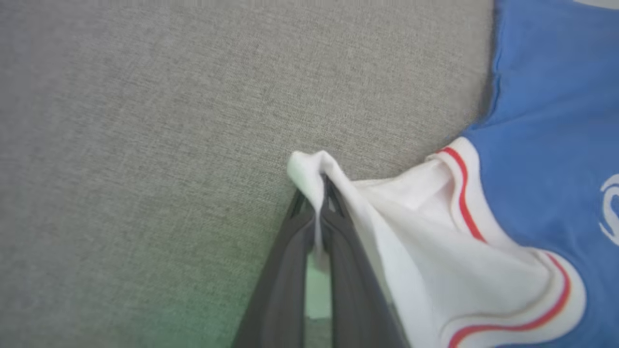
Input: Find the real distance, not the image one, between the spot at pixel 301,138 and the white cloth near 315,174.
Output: 3.0 cm.
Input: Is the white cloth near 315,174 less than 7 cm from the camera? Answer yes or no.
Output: No.
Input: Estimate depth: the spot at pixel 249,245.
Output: 9.7 cm.
